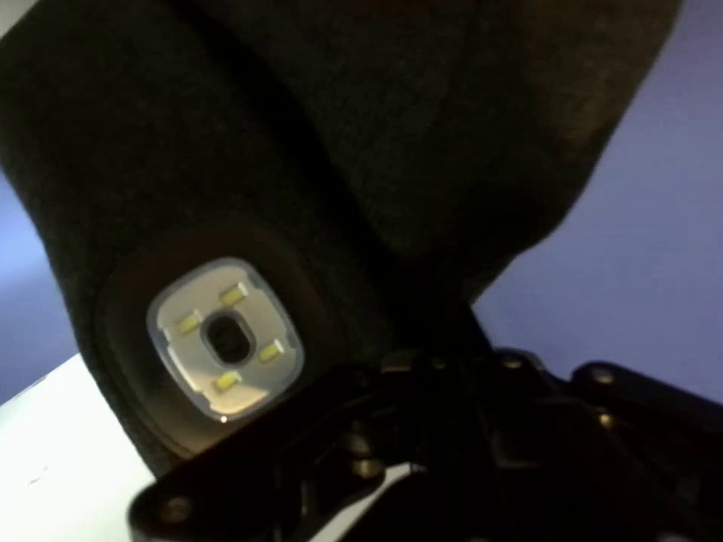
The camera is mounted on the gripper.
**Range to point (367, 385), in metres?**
0.117

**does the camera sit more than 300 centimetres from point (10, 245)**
yes

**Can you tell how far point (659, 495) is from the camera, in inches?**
3.0

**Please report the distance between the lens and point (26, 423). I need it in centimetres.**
372.2

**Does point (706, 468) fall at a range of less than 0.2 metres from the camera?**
yes

